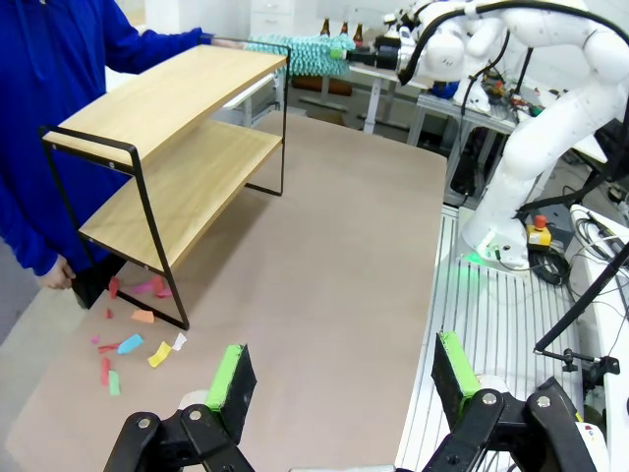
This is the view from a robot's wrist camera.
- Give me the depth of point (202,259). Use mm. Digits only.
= 694
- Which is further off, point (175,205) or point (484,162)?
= point (484,162)
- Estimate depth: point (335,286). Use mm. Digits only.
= 683
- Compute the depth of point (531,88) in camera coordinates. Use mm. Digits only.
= 2226
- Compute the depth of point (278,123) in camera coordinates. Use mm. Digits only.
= 1101
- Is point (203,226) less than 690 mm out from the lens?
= yes
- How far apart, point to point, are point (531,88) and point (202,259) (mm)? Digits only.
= 2687
